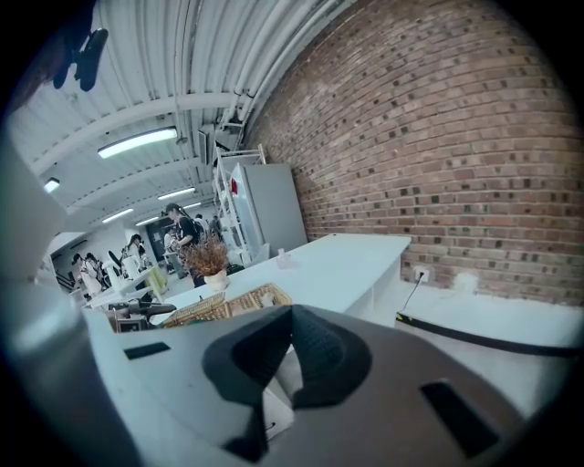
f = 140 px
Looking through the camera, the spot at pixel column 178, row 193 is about 134.4 inches away.
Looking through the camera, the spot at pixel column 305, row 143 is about 46.0 inches away.
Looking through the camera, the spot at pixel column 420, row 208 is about 24.4 inches away.
